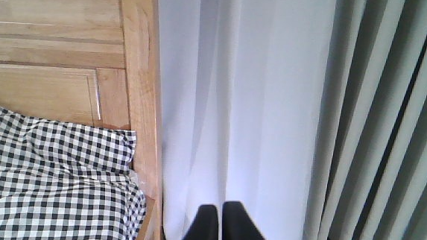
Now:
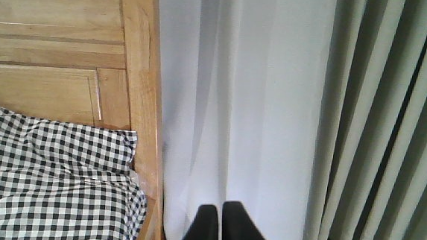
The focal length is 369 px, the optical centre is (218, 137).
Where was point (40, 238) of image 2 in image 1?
[39, 238]
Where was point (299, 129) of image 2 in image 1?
[298, 128]
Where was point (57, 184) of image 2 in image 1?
[56, 184]
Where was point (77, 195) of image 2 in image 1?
[77, 195]
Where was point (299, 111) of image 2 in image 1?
[298, 110]
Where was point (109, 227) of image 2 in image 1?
[108, 227]
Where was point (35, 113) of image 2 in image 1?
[34, 113]
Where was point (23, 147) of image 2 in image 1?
[22, 147]
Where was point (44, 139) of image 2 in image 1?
[43, 138]
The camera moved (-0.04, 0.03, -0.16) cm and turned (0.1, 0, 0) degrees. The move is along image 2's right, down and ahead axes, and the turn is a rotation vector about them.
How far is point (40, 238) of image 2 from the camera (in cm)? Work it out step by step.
Same point in image 1: (39, 238)
Lens distortion: small
Without the rotation = (39, 238) rotated by (-0.1, 0, 0) degrees = (39, 239)
Shift in x = 39 - 40 = -1 px, too small to triangulate
Depth by eye ~ 64.6 cm
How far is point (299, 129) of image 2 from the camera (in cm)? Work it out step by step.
Same point in image 1: (298, 128)
Lens distortion: small
Without the rotation = (298, 128) rotated by (-0.1, 0, 0) degrees = (298, 129)
Shift in x = 298 - 299 = -1 px, too small to triangulate
Depth by eye ~ 95.1 cm
